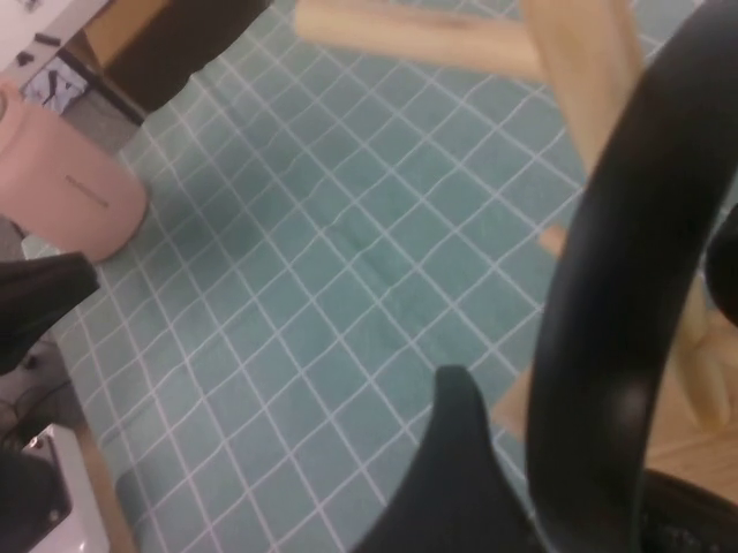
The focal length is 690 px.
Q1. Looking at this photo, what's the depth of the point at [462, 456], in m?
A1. Depth: 0.083 m.

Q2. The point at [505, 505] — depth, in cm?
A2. Close to 7.2 cm.

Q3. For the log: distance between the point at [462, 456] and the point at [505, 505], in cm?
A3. Around 1.2 cm, point to point.

